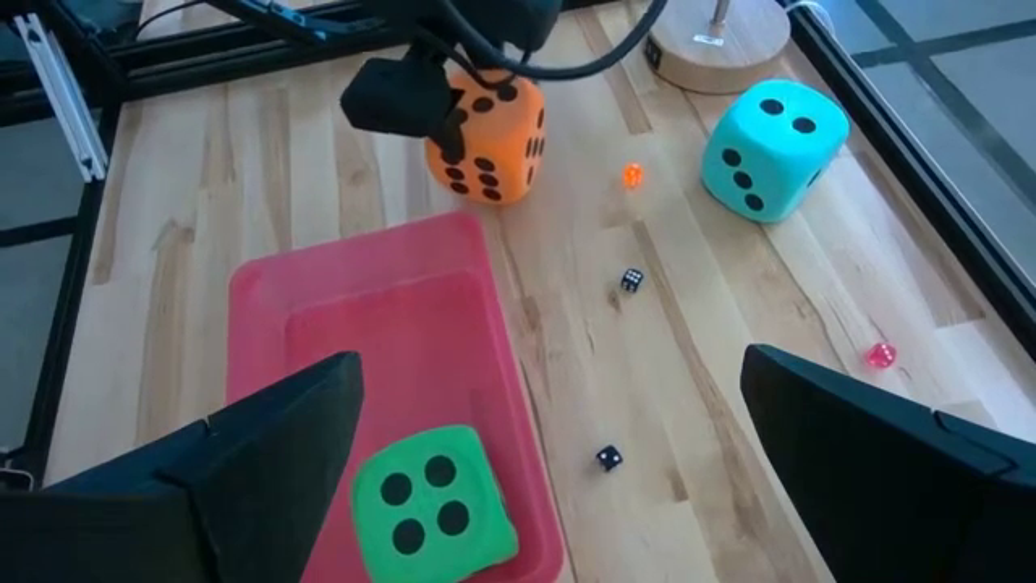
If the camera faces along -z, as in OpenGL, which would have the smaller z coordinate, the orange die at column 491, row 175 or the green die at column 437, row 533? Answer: The orange die
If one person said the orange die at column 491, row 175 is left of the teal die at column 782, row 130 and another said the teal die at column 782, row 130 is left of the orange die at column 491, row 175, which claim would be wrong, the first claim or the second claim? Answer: The second claim
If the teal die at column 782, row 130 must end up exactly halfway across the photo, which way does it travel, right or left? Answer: Left
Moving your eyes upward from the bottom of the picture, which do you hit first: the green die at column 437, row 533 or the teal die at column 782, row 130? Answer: The green die
